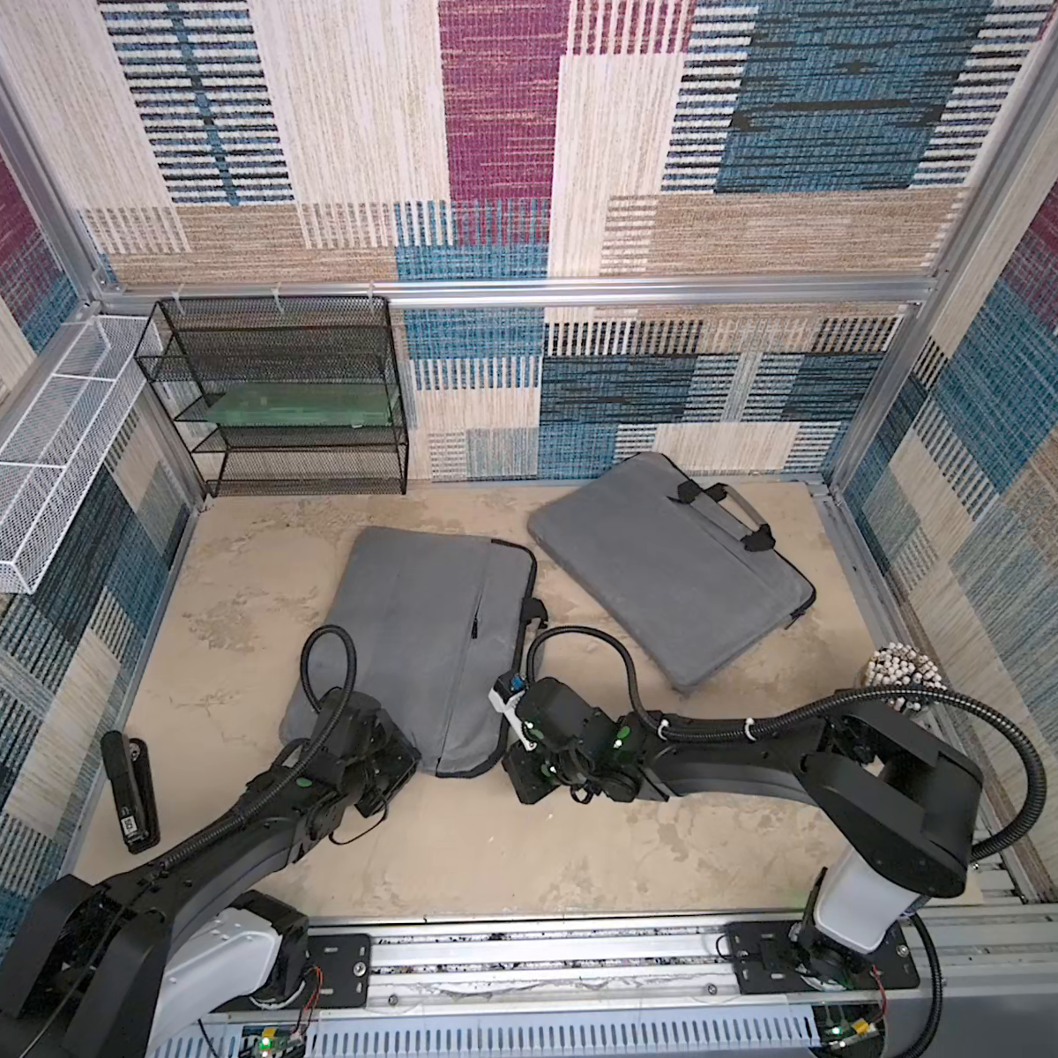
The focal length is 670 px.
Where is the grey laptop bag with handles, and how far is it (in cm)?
(695, 588), 103.6 cm
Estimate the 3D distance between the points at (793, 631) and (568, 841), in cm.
47.9
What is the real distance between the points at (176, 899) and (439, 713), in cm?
47.4
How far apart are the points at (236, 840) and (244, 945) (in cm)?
12.9
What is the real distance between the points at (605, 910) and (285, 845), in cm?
41.5
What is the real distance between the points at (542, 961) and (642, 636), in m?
0.447
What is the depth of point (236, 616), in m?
1.059
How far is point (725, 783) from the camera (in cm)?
57.5
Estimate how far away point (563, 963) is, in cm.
76.8
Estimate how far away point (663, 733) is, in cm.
61.9
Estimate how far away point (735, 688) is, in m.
0.978
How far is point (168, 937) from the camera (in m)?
0.432
